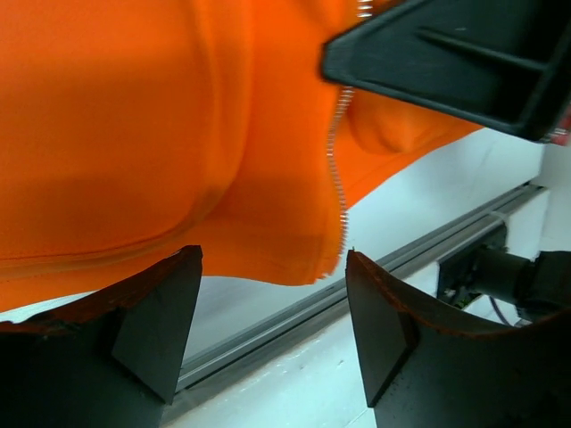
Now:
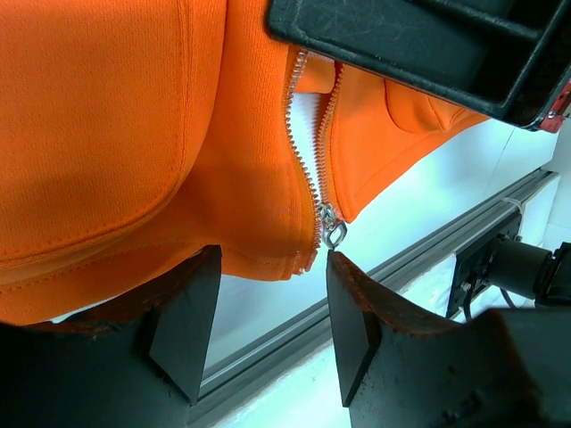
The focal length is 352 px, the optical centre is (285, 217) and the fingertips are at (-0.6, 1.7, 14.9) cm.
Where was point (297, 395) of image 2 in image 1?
[286, 381]
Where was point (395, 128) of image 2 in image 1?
[361, 151]
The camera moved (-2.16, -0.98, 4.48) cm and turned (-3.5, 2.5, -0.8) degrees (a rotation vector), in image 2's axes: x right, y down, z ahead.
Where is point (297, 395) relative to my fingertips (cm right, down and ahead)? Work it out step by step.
Same point in image 1: (286, 381)
Lens distortion: small
Without the rotation = (286, 381) rotated by (3.5, -2.5, 0.8) degrees = (269, 356)
Parallax in y = 356 - 395 = -39 px
Pixels from centre = 356 - 217 = 139 px
Depth = (focal length * move down - pixels from centre * move ahead) / parallax = (352 * (-0.98) - 139 * 4.48) / (-39) = (-344.96 - 622.72) / (-39) = -967.68 / (-39) = 24.8 cm
Right of the camera ≈ 0.8 cm
Down from the camera ≈ 12.7 cm
From the fingertips = (right, down, depth) - fingertips = (0.8, 12.7, 24.8) - (-0.6, 1.7, 14.9) = (1.4, 11.0, 9.9) cm
Would closing now pinch that exact spot? no
